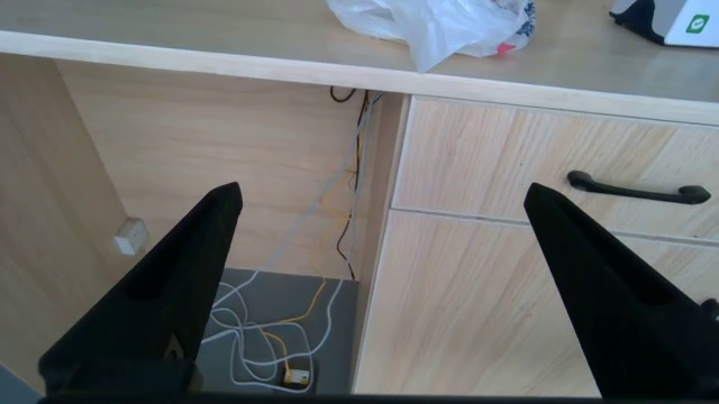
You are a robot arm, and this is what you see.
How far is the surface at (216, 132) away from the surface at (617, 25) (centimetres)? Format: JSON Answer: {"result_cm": 79.8}
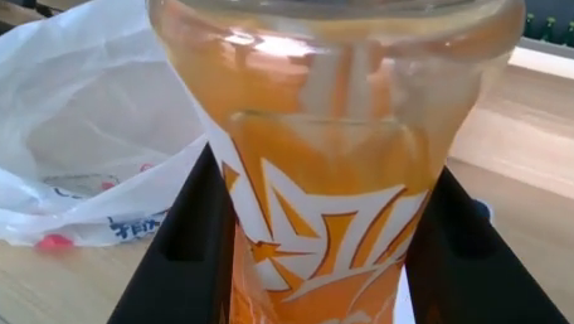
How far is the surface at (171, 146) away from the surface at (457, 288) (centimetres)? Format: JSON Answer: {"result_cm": 41.3}
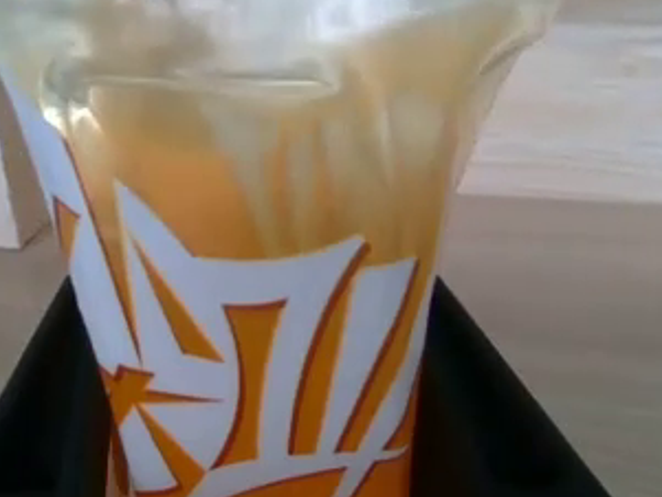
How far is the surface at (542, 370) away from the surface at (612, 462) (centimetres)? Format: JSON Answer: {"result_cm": 4.4}
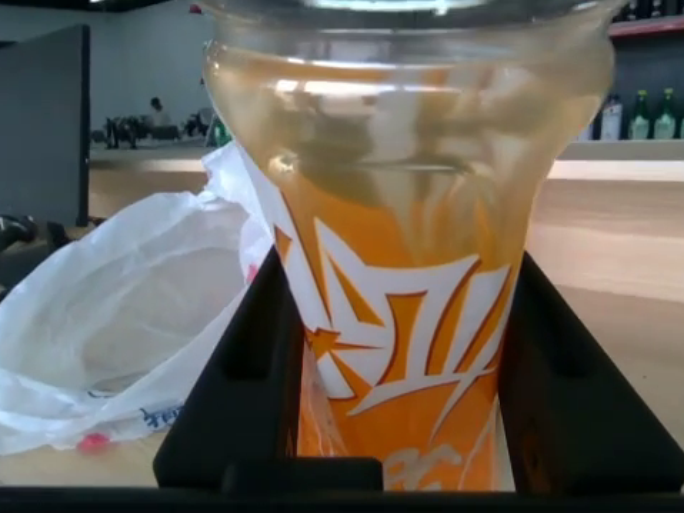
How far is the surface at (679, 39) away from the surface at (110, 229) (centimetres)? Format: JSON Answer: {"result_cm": 197.9}
